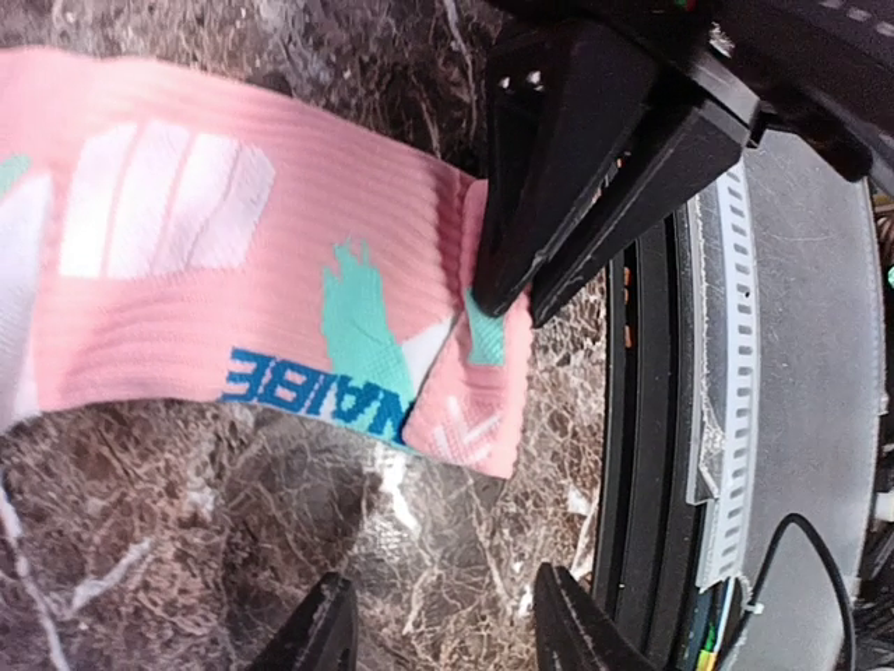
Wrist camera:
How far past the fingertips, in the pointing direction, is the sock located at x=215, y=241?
~4.2 cm
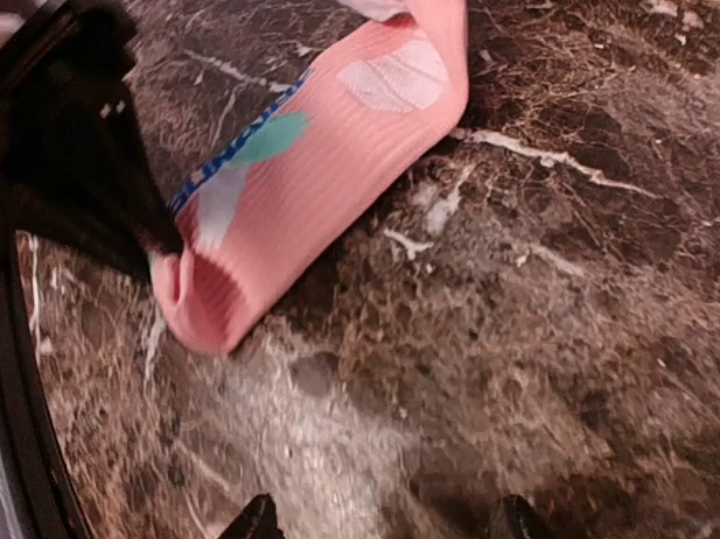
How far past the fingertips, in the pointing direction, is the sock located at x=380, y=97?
~11.3 cm
